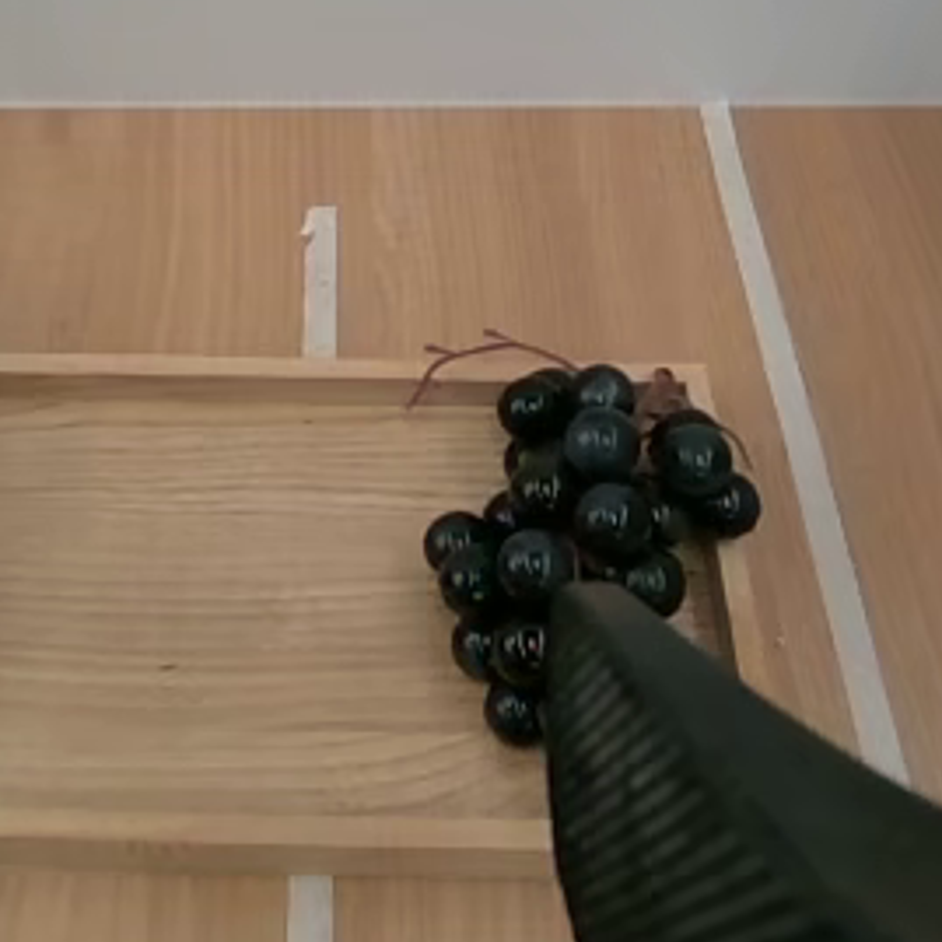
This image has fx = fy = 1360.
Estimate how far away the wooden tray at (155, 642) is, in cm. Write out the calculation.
True size: about 16.1 cm
Edges: (180, 866), (188, 358)
Size in pixels = sqrt((188 - 180)^2 + (866 - 358)^2) = 508 px
Distance from the camera = focal length * true size / size in pixels = 1360 * 16.1 / 508 = 43.1 cm
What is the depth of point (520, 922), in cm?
36.5
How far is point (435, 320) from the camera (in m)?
0.501
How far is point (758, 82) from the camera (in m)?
0.563
